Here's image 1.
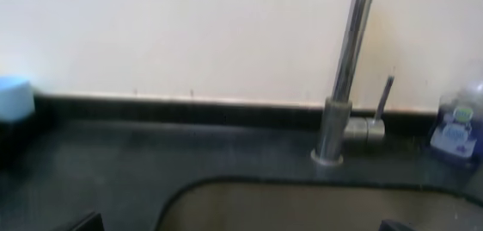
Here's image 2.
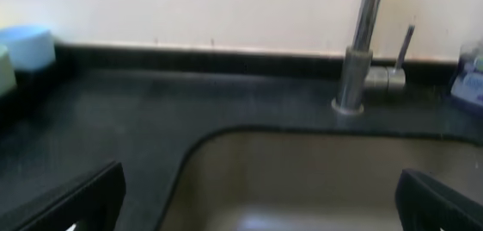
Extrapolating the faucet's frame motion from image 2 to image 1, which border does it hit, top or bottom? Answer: bottom
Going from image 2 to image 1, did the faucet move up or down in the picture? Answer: down
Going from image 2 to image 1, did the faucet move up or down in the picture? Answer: down
